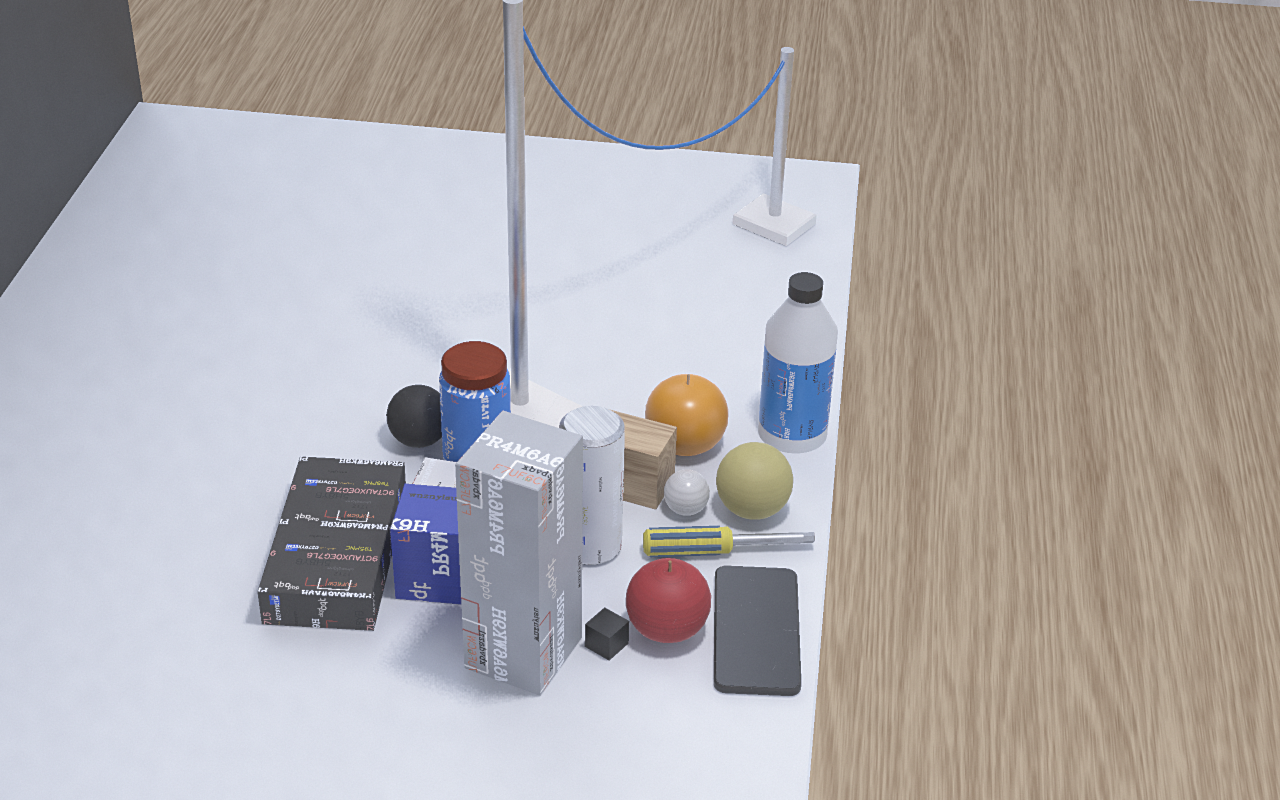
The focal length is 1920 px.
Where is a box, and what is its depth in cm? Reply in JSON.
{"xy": [520, 550], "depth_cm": 140.8}
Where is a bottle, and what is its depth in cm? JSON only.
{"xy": [798, 369], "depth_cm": 168.1}
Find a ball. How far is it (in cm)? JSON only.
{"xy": [686, 492], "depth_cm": 164.0}
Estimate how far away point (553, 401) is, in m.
1.77
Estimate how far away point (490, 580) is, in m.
1.44
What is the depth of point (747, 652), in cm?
152.3
